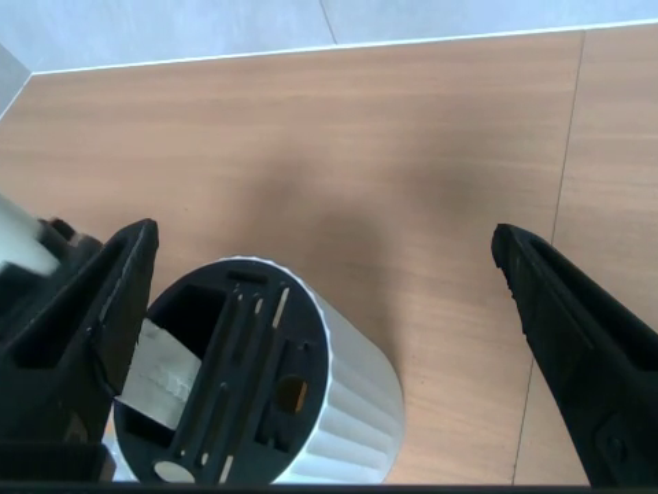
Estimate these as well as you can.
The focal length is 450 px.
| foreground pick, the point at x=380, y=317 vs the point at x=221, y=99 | point at x=380, y=317 |
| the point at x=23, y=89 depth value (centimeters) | 94.8 |
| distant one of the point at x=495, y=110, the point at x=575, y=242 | point at x=495, y=110 |
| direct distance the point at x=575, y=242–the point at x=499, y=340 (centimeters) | 12.1 |
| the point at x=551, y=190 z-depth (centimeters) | 47.5 |
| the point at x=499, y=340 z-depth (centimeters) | 41.7 |
